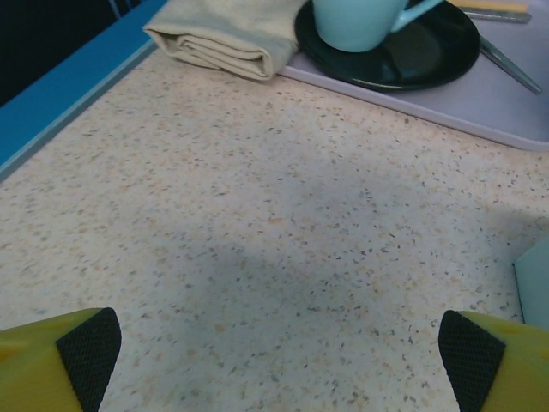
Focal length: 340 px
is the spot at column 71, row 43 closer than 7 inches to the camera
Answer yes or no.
No
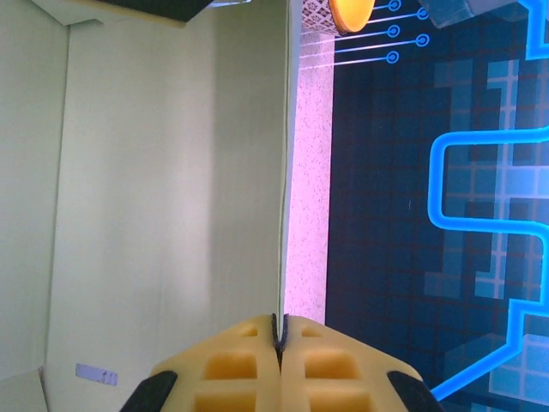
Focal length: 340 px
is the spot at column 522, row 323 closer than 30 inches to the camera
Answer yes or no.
Yes
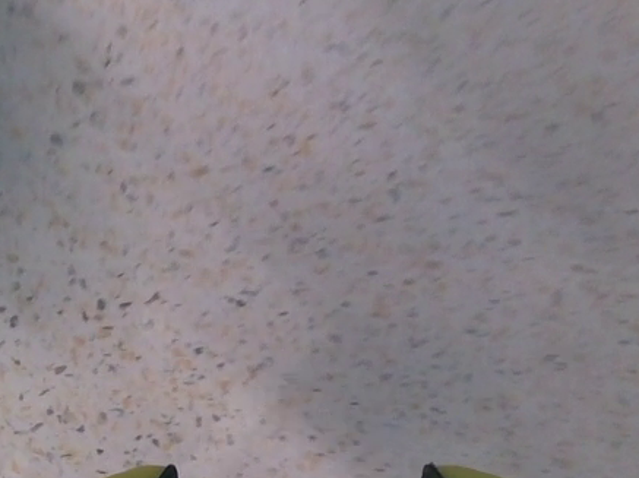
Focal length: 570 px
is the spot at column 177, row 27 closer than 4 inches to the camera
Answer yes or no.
No
